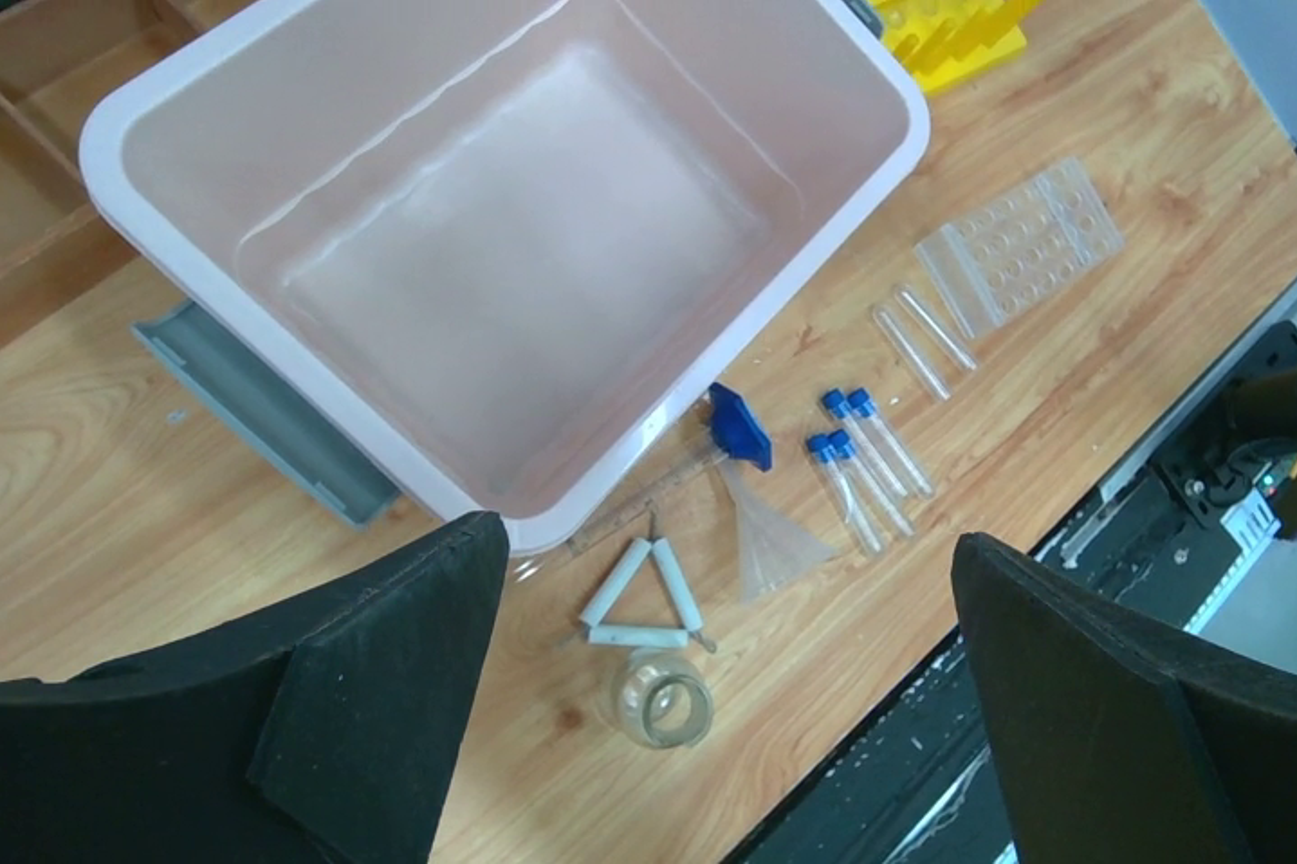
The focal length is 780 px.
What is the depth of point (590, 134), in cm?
46.2
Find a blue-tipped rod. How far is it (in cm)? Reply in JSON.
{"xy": [738, 428], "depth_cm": 42.6}
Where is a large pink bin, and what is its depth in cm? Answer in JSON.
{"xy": [536, 522], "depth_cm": 28.1}
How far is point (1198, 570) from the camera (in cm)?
56.4
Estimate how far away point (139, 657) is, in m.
0.08
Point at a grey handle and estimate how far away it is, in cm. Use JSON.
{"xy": [258, 413], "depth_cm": 27.4}
